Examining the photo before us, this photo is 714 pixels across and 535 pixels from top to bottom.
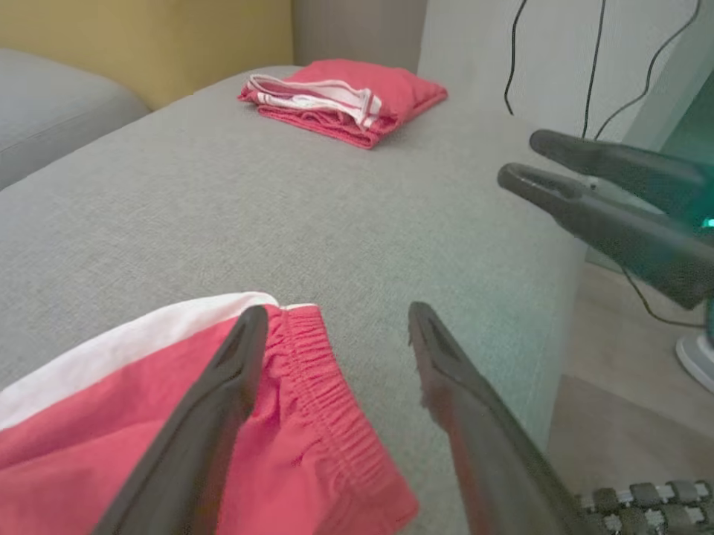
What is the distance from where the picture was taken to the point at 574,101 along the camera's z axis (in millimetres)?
865

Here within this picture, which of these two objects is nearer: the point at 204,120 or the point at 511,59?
the point at 204,120

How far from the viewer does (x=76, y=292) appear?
0.724 feet

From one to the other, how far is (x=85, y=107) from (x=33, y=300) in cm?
46.2

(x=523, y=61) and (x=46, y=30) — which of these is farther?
(x=523, y=61)

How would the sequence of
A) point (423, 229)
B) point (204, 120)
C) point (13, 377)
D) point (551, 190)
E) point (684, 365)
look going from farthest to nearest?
1. point (684, 365)
2. point (204, 120)
3. point (423, 229)
4. point (13, 377)
5. point (551, 190)

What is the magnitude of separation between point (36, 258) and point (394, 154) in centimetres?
31.1

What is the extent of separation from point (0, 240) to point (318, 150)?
273mm

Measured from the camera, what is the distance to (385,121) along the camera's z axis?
36.6 centimetres

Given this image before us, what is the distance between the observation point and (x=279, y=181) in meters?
0.317

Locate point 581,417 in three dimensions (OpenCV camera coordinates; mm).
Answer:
(335, 224, 543)

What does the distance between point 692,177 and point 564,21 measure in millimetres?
841

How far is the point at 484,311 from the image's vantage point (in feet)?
0.846

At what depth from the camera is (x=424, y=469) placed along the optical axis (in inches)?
7.30

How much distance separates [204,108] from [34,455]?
400mm

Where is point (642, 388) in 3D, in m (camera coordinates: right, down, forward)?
(0.465, 0.198, 0.593)

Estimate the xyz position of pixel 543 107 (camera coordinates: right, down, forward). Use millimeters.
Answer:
(446, -384, 901)

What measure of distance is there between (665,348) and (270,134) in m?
0.754

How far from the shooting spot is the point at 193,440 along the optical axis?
0.061 metres

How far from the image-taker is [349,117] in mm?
382

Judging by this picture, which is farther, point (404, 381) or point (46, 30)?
point (46, 30)

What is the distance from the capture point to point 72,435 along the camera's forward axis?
0.132 m

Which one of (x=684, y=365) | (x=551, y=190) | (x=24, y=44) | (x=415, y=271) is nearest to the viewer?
(x=551, y=190)
